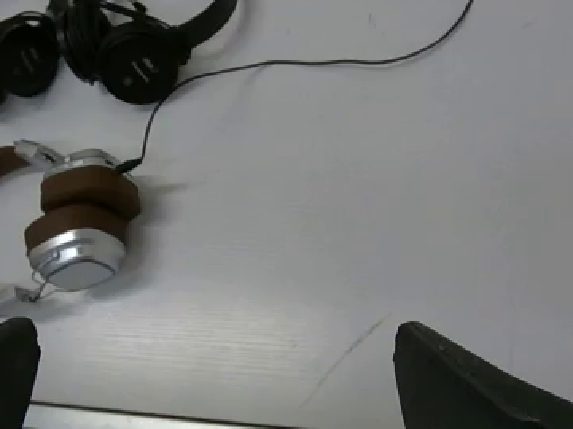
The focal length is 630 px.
1. If you stood beside the camera facing the same way as the lens, which side is the headphones near (75, 245) on, right or left?
Left.
2. Would you disagree or agree with calling it a mistake to say the black headset near (136, 57) is left of the gripper from the camera's view?
Disagree.
3. Could a small rightward step, from the camera's view, help line the gripper up with the black headset near (136, 57)?
No.
4. Could the gripper sweep through the whole right half of the photo and hit the headphones near (75, 245)?
No.
